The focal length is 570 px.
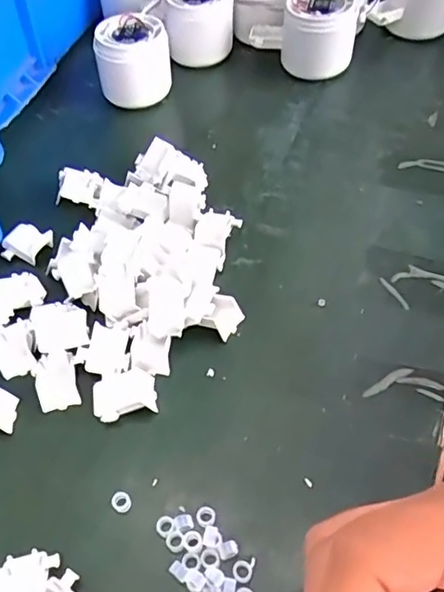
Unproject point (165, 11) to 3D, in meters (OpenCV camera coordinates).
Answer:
(-0.048, -0.234, 0.485)

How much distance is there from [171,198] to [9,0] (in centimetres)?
21.0

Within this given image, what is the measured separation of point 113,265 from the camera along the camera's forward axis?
33.1 centimetres

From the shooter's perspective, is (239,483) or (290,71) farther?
(290,71)

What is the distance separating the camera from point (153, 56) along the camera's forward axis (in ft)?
1.49

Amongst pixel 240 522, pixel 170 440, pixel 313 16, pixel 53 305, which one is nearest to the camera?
pixel 240 522

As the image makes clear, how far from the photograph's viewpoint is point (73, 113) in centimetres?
47.7

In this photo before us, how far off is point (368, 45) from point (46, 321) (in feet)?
1.24

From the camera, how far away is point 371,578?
159mm

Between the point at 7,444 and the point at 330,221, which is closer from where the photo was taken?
the point at 7,444

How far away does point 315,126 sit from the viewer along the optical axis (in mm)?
453

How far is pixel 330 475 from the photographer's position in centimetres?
27.9

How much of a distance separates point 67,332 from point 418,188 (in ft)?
0.84

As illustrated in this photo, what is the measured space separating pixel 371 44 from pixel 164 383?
376 mm

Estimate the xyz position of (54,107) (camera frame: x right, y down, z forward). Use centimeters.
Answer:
(-14.2, -15.9, 48.3)

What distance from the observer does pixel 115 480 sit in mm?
277

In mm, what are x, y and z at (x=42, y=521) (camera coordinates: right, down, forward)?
(-87, 110, 264)

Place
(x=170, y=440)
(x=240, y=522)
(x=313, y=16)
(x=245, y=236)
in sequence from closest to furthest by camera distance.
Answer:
(x=240, y=522)
(x=170, y=440)
(x=245, y=236)
(x=313, y=16)

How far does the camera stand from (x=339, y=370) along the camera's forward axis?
0.32 m

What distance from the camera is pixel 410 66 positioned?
50.7 cm

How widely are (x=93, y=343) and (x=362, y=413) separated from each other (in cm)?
15.2

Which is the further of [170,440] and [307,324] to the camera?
[307,324]

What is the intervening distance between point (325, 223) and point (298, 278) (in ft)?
0.17
